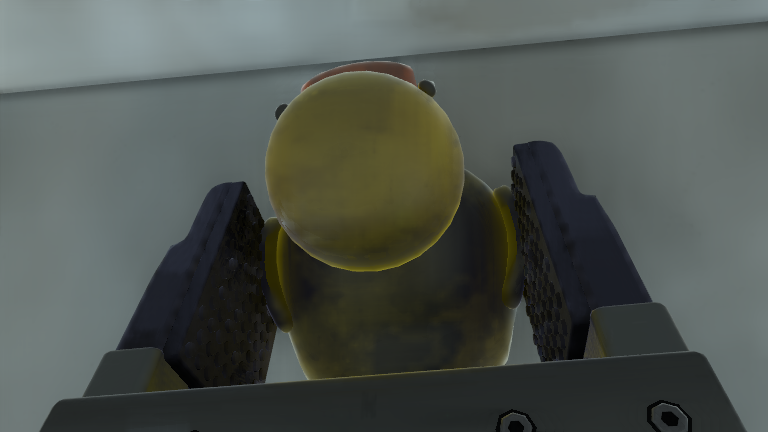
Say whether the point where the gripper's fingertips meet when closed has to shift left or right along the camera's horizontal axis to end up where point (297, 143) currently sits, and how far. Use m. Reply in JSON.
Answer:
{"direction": "left", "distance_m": 0.017}

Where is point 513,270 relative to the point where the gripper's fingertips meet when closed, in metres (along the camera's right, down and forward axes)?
(0.031, 0.013, -0.014)

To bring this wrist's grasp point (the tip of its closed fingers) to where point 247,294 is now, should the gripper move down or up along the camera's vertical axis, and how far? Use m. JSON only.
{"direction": "down", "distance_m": 0.019}

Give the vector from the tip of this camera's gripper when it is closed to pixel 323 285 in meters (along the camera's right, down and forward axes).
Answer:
(-0.016, 0.017, -0.012)

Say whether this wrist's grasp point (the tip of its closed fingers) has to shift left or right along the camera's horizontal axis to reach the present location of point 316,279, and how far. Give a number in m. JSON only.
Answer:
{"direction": "left", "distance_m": 0.018}

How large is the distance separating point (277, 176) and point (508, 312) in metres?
0.068

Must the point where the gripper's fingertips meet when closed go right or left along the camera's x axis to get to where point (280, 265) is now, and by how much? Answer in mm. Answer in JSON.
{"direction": "left", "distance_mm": 29}

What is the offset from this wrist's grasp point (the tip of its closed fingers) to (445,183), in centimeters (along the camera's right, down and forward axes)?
(1.1, -0.6, -4.1)

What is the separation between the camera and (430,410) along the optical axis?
0.203 feet

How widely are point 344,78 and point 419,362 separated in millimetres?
67

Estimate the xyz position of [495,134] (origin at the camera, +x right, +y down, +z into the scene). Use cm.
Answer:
(4.0, -2.9, 16.8)

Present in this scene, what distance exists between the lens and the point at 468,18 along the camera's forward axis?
0.157m

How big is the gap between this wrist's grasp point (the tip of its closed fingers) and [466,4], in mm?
74

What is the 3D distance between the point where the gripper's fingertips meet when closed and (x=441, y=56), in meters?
0.078

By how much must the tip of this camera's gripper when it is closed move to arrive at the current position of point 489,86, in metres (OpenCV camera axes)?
(0.038, -0.047, 0.041)

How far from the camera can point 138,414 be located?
0.226ft

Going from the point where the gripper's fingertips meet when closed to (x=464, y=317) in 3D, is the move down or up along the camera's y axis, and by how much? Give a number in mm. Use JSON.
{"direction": "down", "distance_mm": 25}

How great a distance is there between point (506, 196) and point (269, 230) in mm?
64

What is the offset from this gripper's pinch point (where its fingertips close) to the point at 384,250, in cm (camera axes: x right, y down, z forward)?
(-0.1, 0.6, -4.0)

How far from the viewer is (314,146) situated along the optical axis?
0.087 meters
